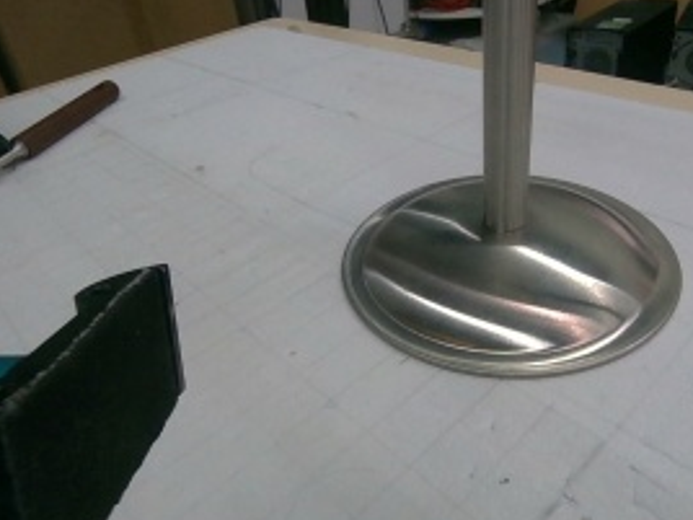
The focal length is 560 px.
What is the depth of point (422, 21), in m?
2.733
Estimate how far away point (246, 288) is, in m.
0.259
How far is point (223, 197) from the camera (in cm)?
33.4
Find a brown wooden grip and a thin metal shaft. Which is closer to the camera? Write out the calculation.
Brown wooden grip: pixel (81, 109), depth ≈ 46.4 cm
Thin metal shaft: pixel (502, 32), depth ≈ 20.3 cm
Depths: 20.3 < 46.4
Closer to the camera: thin metal shaft
